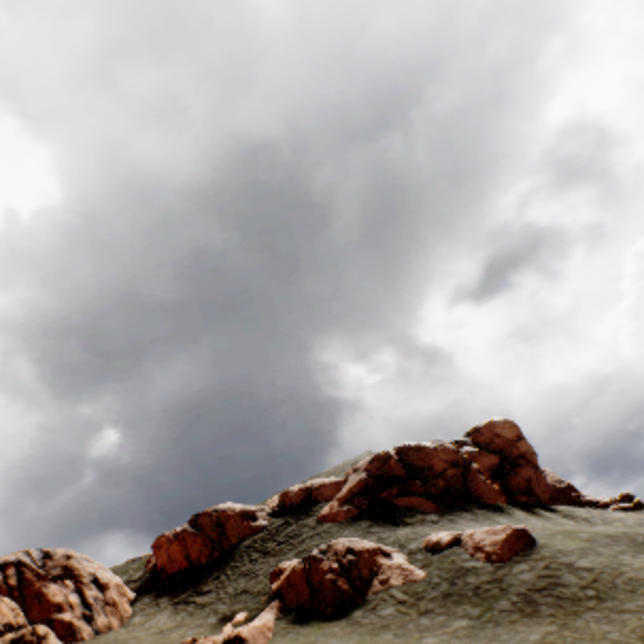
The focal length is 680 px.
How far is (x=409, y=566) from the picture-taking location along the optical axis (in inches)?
1192

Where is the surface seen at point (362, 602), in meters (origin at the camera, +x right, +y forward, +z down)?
(1.80, 28.77, 12.80)

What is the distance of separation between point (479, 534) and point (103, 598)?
20462 millimetres

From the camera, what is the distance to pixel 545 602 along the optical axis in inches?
985

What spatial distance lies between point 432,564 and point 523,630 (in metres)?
7.35

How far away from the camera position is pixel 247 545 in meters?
40.2

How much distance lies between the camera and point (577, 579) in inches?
1032

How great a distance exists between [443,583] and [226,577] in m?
14.4

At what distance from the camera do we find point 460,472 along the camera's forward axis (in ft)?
137

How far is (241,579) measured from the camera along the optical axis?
36.2 m

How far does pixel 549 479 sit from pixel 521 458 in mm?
4217

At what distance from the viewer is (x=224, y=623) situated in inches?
1198

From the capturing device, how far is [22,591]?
1250 inches

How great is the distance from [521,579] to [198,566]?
21.3 metres

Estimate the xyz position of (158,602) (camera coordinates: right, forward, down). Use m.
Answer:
(-9.48, 36.32, 16.45)

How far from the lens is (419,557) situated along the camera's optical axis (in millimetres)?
31099

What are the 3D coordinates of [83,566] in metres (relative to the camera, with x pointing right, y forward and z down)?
(-13.40, 35.41, 13.95)
